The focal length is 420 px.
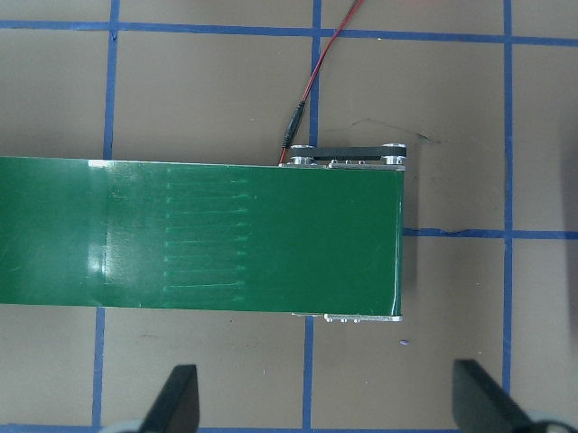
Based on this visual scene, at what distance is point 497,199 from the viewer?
0.51 m

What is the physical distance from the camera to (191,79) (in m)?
0.50

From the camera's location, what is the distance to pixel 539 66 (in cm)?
51.6

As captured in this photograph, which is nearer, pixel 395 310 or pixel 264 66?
pixel 395 310

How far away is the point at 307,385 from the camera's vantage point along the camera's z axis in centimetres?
49.5

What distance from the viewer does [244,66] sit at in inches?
19.83

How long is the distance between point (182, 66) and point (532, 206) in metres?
0.46

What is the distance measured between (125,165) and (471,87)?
413 mm

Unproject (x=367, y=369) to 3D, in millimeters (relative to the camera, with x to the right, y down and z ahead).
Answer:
(89, 183, 498)

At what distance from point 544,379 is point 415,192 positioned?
27.6cm

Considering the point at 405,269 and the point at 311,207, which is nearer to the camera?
the point at 311,207

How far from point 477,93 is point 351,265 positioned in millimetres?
274

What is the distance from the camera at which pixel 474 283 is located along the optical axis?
0.51 metres

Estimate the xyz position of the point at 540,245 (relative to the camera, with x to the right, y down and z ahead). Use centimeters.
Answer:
(30.3, 3.6, 51.0)

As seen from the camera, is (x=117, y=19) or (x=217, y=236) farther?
(x=117, y=19)

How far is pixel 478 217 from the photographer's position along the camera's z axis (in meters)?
0.51

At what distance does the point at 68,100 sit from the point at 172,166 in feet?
0.60

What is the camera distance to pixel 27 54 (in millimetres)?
496

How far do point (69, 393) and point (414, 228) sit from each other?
0.45 metres

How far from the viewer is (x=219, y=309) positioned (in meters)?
0.42

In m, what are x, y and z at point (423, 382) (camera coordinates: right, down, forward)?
(0.156, 0.199, 0.500)
